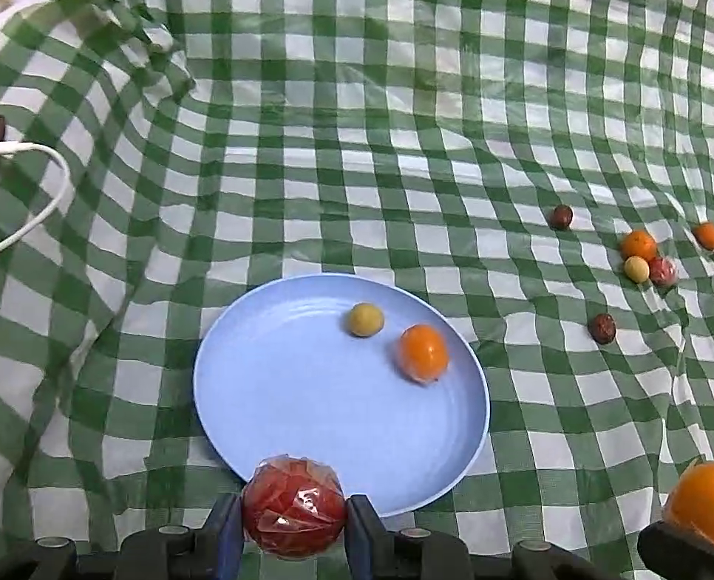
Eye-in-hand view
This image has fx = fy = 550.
Query: What's the z-distance of the surface at (360, 275) from the camera in mm? Tell me briefly.
Result: Around 473 mm.
Query: How far into the scene is the surface at (208, 502), counting from the camera in mm? Tell me briefly.
Result: Depth: 295 mm.
Query: Please report how much more distance separates the camera from the surface at (313, 275) than from the surface at (509, 500). Use mm. Tell me briefly.
Result: 87 mm.
Query: How far are the surface at (360, 275) and the surface at (313, 275) from each other in mm? Tell me briefly.
Result: Close to 61 mm.
Query: I want to know how far the surface at (80, 459) is from the camera. Use mm. Tell me briefly.
Result: Roughly 282 mm from the viewpoint.
